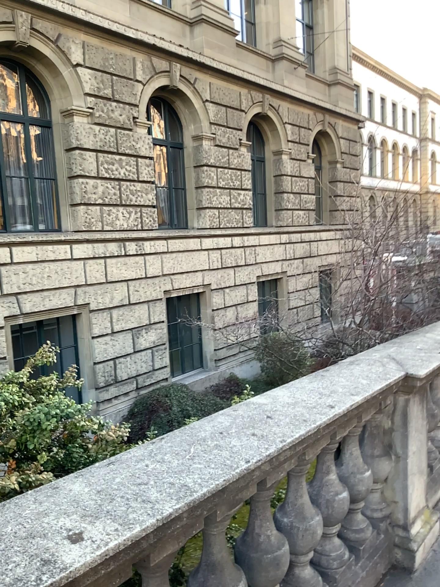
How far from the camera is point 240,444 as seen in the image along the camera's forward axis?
4.67 feet

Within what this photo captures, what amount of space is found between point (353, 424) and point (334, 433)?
0.52 ft

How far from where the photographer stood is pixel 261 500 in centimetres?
168

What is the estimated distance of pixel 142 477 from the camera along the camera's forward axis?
121 cm

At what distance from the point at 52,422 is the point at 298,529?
3.45ft

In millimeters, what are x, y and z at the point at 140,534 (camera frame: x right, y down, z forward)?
(-168, 523, 1025)

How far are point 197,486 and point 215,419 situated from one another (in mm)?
431

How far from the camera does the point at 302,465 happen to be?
6.18ft

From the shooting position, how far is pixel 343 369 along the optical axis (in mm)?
2338

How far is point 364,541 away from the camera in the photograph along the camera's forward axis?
2311mm

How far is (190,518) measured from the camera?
131cm

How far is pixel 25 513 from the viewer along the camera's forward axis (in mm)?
1042

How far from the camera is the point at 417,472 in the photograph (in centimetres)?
254

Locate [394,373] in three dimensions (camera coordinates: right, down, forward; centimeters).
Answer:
(75, 37, 209)

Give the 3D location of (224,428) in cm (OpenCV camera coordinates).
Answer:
(2, 45, 154)
